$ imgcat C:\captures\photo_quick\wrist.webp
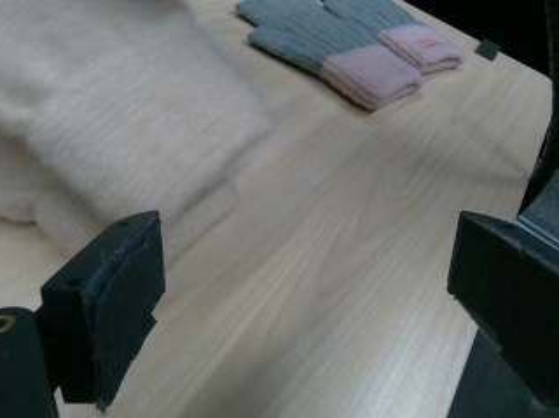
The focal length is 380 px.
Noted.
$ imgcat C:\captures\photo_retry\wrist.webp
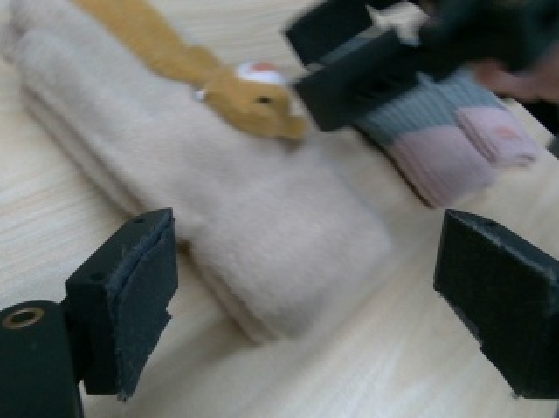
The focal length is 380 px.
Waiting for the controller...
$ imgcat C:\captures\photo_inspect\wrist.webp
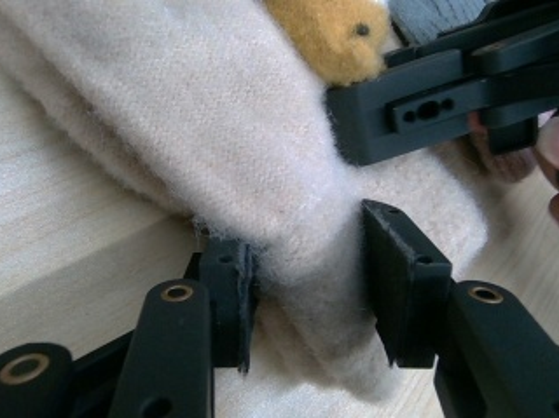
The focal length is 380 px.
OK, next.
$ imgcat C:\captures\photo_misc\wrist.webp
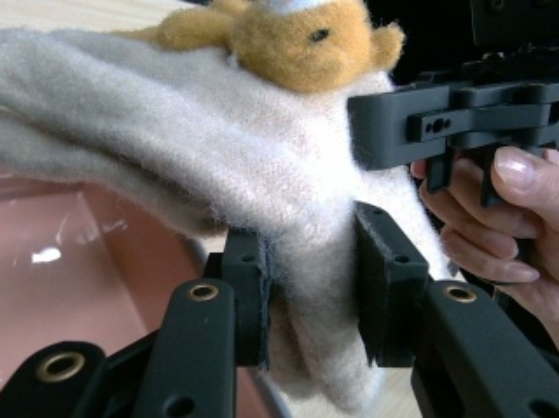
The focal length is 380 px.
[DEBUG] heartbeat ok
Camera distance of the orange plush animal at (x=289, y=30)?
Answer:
~11.5 cm.
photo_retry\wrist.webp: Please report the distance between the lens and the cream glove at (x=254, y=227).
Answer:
~14.3 cm.
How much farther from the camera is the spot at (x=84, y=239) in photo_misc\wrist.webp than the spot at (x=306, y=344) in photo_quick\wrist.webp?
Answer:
11.2 cm.
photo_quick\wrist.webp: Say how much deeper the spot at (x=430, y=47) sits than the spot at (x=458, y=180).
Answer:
~8.6 cm.
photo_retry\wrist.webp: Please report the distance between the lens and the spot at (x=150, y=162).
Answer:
~14.1 cm.
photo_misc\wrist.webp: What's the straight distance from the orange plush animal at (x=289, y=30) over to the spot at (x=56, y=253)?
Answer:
~22.0 cm.
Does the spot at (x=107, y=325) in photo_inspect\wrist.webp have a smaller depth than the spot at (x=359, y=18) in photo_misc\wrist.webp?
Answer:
Yes.
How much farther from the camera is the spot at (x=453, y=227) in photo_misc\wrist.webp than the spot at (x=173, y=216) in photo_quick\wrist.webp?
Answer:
4.3 cm.
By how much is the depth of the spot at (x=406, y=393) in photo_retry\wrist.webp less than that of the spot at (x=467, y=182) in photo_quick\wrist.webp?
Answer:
8.4 cm.
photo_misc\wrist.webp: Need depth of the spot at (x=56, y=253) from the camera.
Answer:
~25.0 cm.
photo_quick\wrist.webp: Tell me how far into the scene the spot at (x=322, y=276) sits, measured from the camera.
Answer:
~17.7 cm.
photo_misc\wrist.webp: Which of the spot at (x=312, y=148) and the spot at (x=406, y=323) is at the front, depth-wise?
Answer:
The spot at (x=406, y=323).
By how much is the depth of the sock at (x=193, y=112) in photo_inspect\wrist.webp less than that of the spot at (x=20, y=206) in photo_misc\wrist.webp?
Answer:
15.3 cm.
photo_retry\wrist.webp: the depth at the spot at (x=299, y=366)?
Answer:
~15.3 cm.
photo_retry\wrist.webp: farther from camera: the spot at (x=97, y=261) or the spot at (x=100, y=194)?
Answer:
The spot at (x=100, y=194).
